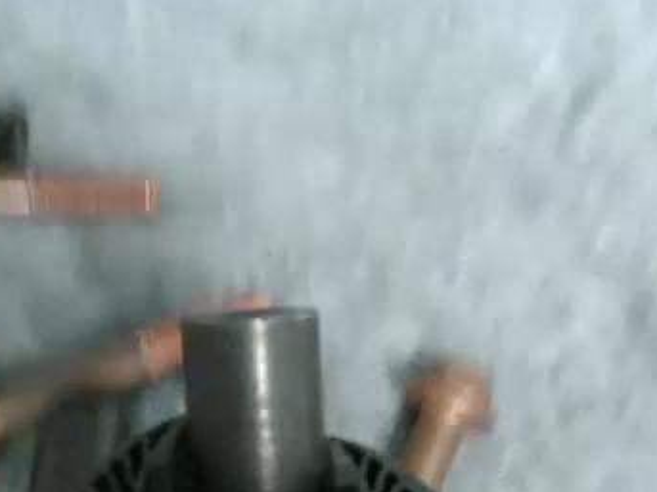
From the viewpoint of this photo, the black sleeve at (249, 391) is 11.6 centimeters away.
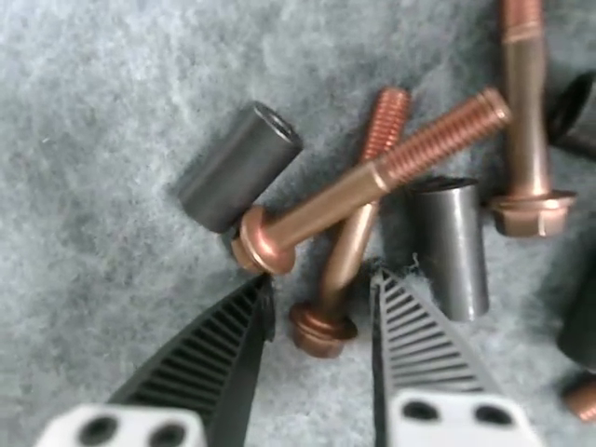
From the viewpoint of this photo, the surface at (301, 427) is 13.1 centimeters away.
